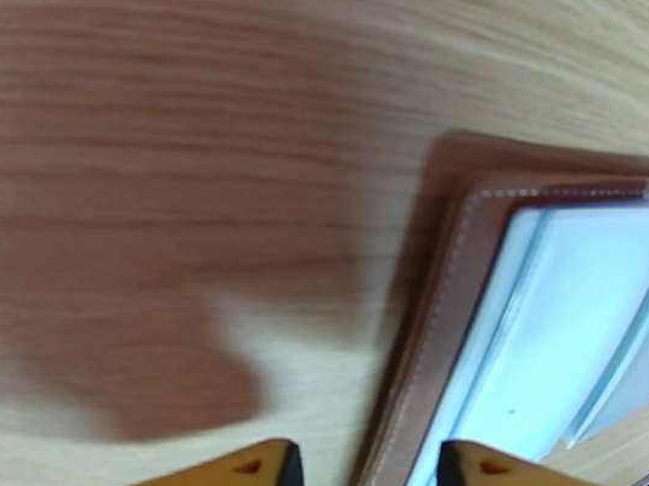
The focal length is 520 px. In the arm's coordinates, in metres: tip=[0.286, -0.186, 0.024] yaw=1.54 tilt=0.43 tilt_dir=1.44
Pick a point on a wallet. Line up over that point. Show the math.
Wallet: pixel (574, 286)
Spot straight below the gripper: (336, 397)
Offset right in the picture ≈ 0.052 m
Offset up in the picture ≈ 0.020 m
Picture right, in the arm's axes = (cos(yaw), sin(yaw)) = (cos(1.54), sin(1.54)) = (0.031, 1.000)
Picture up, in the arm's axes = (-sin(yaw), cos(yaw)) = (-1.000, 0.031)
Move = offset right × picture right + offset up × picture up = 0.052 × (0.031, 1.000) + 0.020 × (-1.000, 0.031) = (-0.018, 0.053) m
Target = tip + move = (0.286, -0.186) + (-0.018, 0.053) = (0.268, -0.133) m
Length of the move = √((-0.018)² + 0.053²) = 0.056 m
Lined up before moving (within 0.02 m)? 0.056 ≥ 0.02, so no
